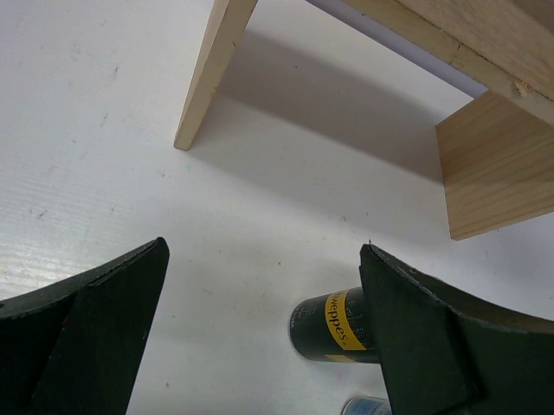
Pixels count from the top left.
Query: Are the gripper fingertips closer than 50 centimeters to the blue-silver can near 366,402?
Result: yes
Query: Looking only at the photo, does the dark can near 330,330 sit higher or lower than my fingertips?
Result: lower
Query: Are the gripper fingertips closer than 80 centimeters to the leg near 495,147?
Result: yes
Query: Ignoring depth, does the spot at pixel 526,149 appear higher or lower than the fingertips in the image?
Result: higher
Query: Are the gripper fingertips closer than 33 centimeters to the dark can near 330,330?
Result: yes
